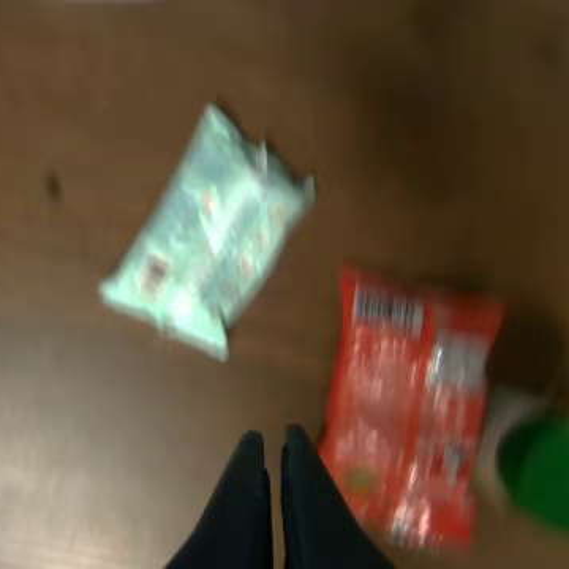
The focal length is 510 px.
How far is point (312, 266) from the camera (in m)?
0.35
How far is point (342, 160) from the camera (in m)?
0.35
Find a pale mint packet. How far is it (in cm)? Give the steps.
Position in the image: (184, 283)
Endpoints: (159, 328), (266, 148)
Size in the image = sqrt((266 - 159)^2 + (328 - 148)^2) = 209 px
True size: about 13.9 cm
Distance from the camera = focal length * true size / size in the image = 510 * 13.9 / 209 = 33.9 cm
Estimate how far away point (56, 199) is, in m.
0.33
